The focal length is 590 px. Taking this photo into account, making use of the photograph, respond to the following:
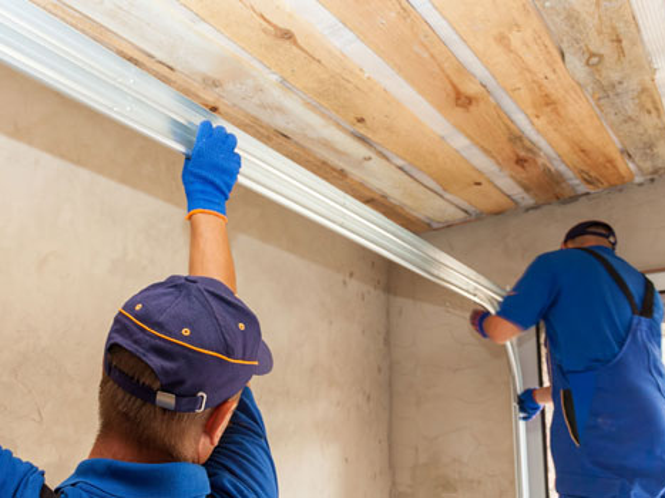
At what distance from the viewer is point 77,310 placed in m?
1.69

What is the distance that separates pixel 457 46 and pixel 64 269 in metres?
1.31

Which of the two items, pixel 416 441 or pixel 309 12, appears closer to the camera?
pixel 309 12

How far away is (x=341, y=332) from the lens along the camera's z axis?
287 centimetres

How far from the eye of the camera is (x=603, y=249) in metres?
2.17

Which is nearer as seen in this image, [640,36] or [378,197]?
[640,36]

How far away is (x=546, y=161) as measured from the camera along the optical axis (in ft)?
8.07

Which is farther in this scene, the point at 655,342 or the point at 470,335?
the point at 470,335

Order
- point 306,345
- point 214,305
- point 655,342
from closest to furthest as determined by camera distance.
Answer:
point 214,305
point 655,342
point 306,345

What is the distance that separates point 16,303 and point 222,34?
94 centimetres

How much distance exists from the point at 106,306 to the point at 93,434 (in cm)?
39

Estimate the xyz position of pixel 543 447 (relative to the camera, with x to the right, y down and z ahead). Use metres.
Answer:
(0.91, 0.87, 2.71)

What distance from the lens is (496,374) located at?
9.46ft

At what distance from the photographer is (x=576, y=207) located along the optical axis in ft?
9.30

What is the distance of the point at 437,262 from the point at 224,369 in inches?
51.1

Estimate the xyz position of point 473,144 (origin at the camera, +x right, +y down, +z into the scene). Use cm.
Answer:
(52, -39, 228)

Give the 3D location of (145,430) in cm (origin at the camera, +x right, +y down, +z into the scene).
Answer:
(-25, 24, 75)

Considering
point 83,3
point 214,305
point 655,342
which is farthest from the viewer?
point 655,342

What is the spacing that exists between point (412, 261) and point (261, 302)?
2.61 feet

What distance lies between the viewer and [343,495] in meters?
2.71

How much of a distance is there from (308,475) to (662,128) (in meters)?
1.91

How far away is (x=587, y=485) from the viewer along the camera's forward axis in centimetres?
186

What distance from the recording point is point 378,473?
2.98m
